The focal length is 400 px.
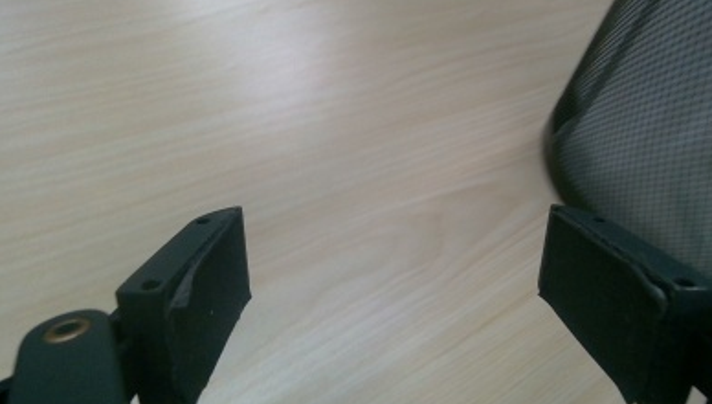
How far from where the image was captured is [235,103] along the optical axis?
260 millimetres

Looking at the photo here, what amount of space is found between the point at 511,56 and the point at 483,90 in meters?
0.066

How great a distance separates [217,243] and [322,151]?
167 millimetres

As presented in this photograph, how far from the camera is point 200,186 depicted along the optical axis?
216 mm

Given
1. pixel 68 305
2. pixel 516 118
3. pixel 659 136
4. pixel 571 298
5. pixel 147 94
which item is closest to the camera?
pixel 571 298

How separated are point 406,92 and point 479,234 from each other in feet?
0.408

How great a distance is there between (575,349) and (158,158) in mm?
239

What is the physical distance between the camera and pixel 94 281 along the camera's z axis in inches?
6.95

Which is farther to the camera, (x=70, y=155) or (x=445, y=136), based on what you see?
(x=445, y=136)

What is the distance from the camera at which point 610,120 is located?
0.214 meters

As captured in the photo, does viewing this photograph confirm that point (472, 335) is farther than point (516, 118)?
No

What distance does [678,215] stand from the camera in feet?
0.662

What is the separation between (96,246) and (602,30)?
288mm

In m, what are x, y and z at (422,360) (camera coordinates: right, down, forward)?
(0.030, 0.070, 0.176)

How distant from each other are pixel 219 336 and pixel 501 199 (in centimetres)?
19.9

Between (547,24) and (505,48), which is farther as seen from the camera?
(547,24)

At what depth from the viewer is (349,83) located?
0.289m

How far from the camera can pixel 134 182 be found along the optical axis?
0.211m

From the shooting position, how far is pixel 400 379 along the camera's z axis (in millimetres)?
170

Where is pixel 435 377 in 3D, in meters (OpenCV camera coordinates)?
(0.035, 0.076, 0.172)

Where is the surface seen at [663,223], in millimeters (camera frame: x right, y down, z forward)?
(162, 11, 208)

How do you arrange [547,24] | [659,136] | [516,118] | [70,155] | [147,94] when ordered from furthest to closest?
[547,24] → [516,118] → [147,94] → [70,155] → [659,136]

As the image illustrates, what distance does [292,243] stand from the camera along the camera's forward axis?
203mm
